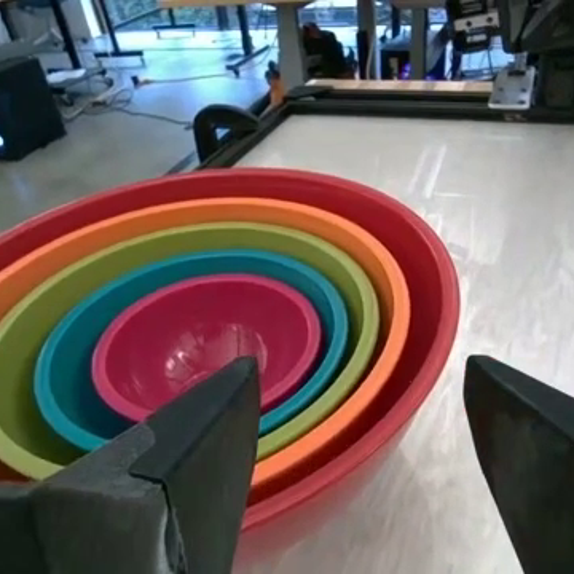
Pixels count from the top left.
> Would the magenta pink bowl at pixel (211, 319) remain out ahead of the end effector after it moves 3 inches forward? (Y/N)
Y
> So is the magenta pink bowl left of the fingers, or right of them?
left
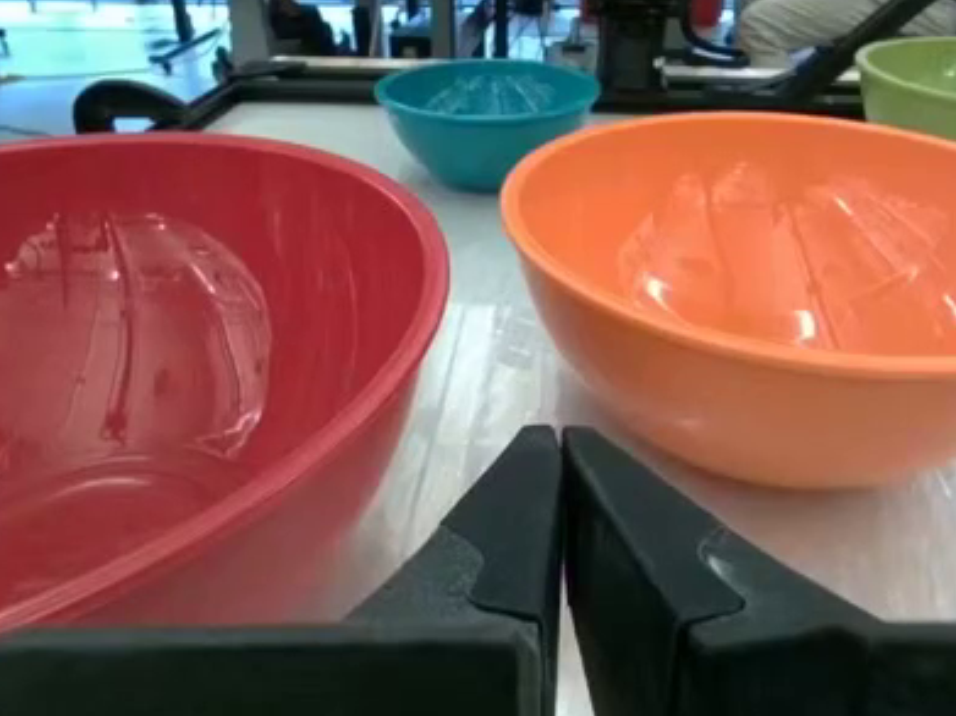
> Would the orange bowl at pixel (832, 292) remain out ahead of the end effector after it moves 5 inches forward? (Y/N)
Y
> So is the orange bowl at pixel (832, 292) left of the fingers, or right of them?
right
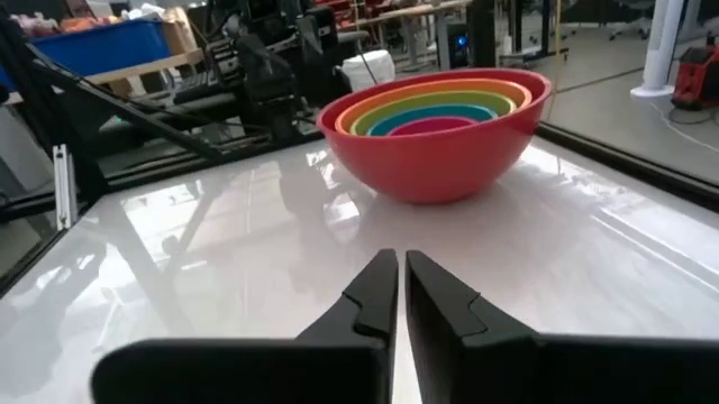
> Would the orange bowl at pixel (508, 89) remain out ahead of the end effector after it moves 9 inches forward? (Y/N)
Y
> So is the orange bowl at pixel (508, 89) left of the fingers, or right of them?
right
